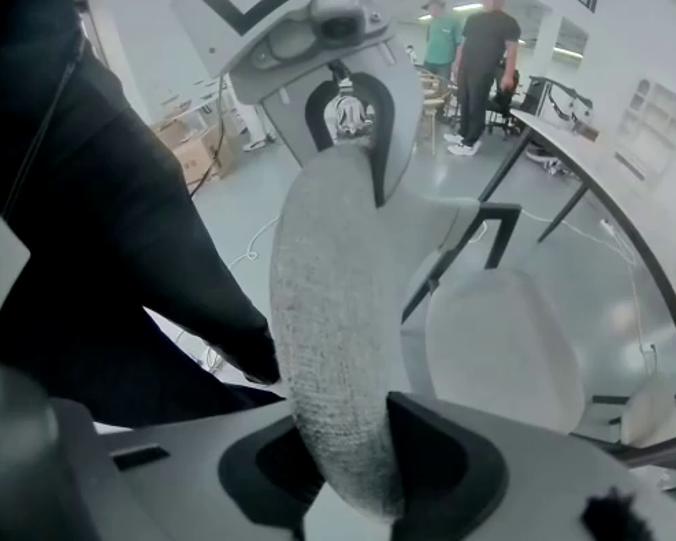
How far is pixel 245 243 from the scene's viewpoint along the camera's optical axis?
125.8 centimetres

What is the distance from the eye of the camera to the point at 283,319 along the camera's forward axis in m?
0.080

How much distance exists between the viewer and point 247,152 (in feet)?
7.365

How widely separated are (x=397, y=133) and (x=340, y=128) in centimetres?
258.4

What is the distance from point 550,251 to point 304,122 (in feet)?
5.343

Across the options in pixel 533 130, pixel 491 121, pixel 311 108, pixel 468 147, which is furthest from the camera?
pixel 491 121

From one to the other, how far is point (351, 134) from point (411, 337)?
230.2cm

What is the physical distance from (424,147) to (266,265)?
1.880 metres

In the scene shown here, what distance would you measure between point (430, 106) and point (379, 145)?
204.3 centimetres

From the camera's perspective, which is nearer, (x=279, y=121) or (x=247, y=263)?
(x=279, y=121)

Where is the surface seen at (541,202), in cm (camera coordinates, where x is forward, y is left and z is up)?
(121.6, -169.8, 64.3)

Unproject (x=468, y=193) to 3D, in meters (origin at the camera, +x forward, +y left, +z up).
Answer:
(1.333, -0.974, 0.611)

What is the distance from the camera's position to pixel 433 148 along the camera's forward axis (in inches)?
67.17

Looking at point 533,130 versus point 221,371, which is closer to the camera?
point 533,130

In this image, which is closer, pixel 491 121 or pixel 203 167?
pixel 203 167

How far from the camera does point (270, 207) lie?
144.4 centimetres

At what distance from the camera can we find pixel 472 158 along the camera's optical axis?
1.651 metres

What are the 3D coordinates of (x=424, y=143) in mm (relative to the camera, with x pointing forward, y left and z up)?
(1866, -866, 1364)

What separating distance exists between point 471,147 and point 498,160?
0.346m

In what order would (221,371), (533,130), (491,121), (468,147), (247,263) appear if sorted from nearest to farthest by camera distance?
(533,130) < (221,371) < (247,263) < (468,147) < (491,121)

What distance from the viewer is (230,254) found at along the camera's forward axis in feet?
4.021

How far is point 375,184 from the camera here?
0.478 ft

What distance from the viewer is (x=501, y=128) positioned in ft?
7.264
